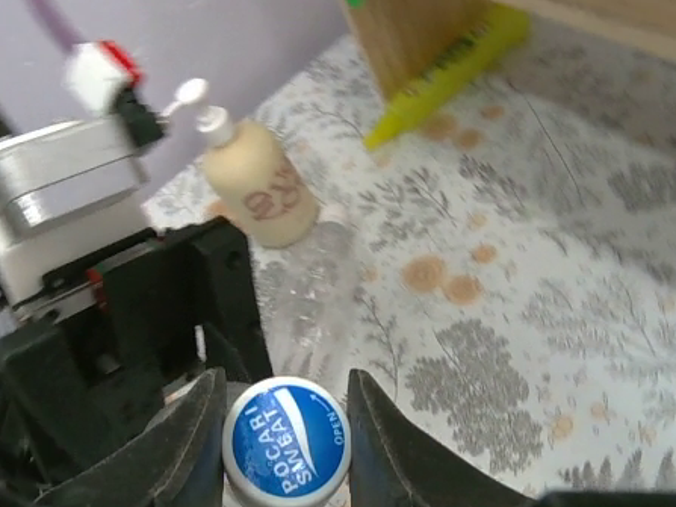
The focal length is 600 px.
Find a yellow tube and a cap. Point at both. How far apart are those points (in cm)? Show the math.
Yellow tube: at (499, 31), depth ≈ 60.6 cm
Cap: at (288, 429), depth ≈ 11.2 cm
Difference across the image ≈ 37.1 cm
Depth difference = 60.6 − 11.2 = 49.4 cm
Distance = √(difference across the image² + depth difference²) = √(37.1² + 49.4²) = 61.8 cm
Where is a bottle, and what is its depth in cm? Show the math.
Position in the image: (271, 205)
Opposite edges: (190, 81), (296, 241)
Span in pixels = √((296 − 190)² + (241 − 81)²) = 192 px
True span ≈ 18.8 cm
Depth = focal length × true span / span in pixels = 600 × 18.8 / 192 = 58.8 cm
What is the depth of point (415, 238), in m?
0.56
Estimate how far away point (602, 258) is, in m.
0.47
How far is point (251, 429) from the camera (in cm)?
10.1
